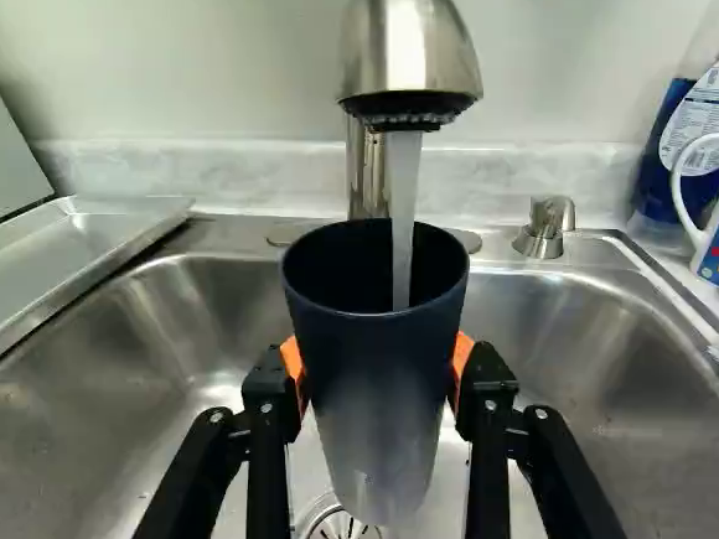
Q: What's the straight distance from the sink basin at (575, 379) over to the shallow metal tray at (86, 248)? In centimeters, please.
A: About 59.3 cm.
Q: Say the depth of the faucet at (410, 43). In centimeters, please.
A: The faucet at (410, 43) sits about 9.1 cm away.
Q: I need to know if the blue bottle at (683, 139) is closer than 20 cm to the camera. (Y/N)
A: N.
